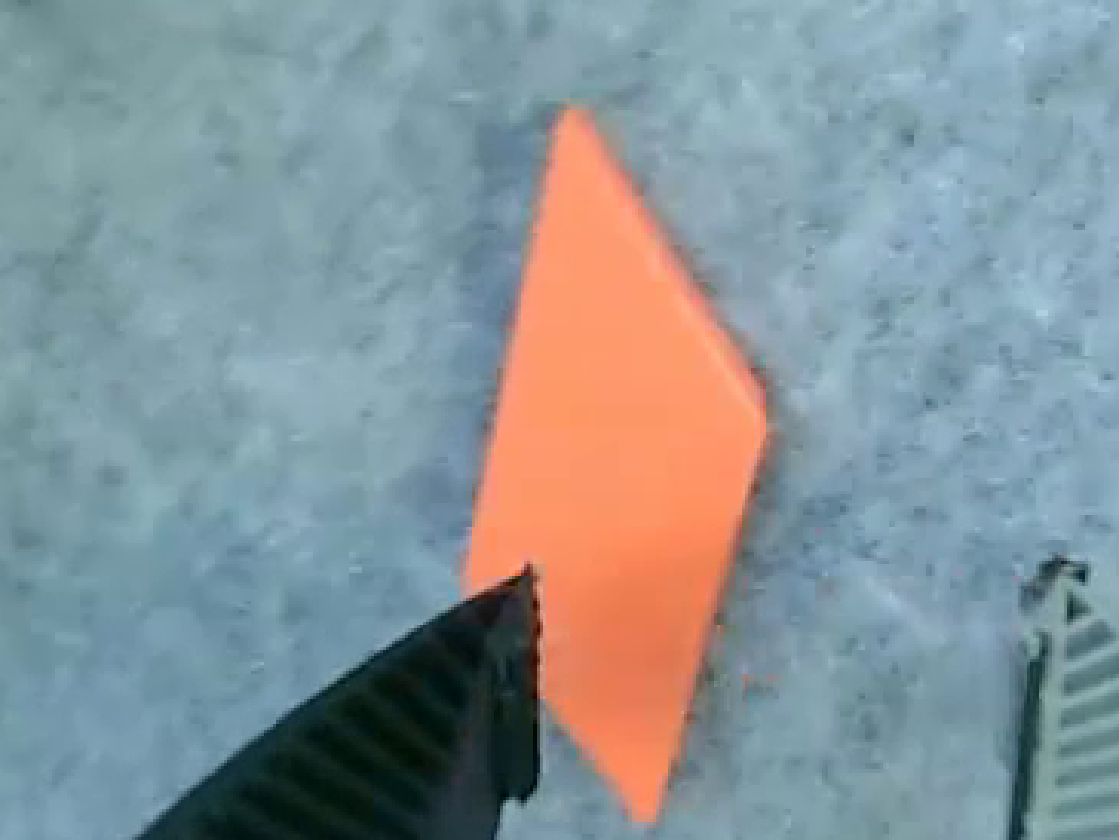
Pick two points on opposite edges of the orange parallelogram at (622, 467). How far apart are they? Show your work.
Actual span ≈ 2.5 cm
Endpoints: (489, 440), (751, 494)
Apparent span = sqrt((751 - 489)^2 + (494 - 440)^2) = 268 px
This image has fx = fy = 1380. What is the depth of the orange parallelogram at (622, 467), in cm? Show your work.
Depth = focal length * actual span / apparent span = 1380 * 2.5 / 268 = 12.9 cm
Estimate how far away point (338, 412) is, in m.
0.141
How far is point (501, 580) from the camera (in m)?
0.137
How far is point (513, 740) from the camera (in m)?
0.121
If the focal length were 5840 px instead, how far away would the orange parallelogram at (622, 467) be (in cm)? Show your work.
Depth = focal length * actual span / apparent span = 5840 * 2.5 / 268 = 54.5 cm
